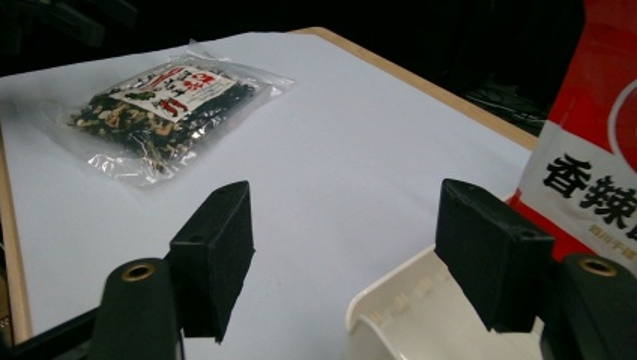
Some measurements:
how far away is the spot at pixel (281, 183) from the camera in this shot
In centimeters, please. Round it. It's about 33 centimeters away.
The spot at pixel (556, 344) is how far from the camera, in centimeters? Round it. It's 6 centimeters away.
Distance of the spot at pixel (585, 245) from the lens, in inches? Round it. Roughly 9 inches.
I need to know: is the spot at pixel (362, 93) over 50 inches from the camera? No.
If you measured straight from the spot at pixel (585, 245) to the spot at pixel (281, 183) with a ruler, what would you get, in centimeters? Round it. My estimate is 25 centimeters.
